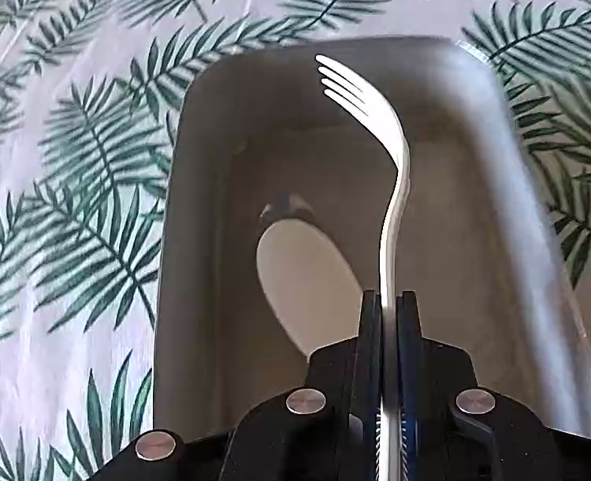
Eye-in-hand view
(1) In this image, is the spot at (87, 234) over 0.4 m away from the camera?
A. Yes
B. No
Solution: B
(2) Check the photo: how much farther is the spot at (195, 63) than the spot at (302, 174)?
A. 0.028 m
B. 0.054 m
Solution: B
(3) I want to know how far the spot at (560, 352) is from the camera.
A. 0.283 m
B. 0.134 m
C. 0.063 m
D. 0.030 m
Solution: B
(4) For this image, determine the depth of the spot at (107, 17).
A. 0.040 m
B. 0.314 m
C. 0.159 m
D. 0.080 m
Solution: B
